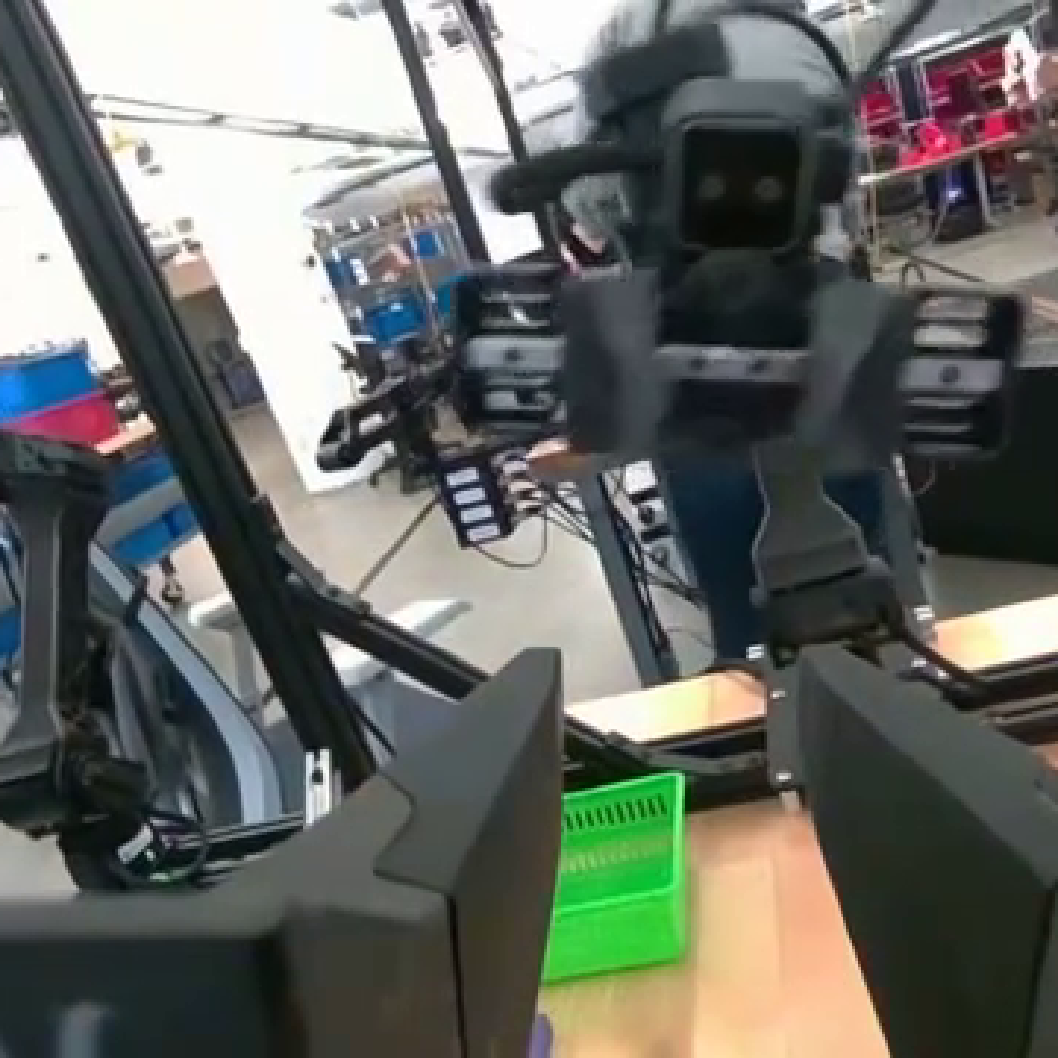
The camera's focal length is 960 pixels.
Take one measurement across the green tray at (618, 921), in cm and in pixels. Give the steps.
Actual size: about 11.3 cm
Edges: (615, 786), (615, 968)
Size in the image = 968 - 786 = 182 px
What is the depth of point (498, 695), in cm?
8.8
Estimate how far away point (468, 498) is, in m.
2.037
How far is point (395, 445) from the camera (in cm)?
201.6
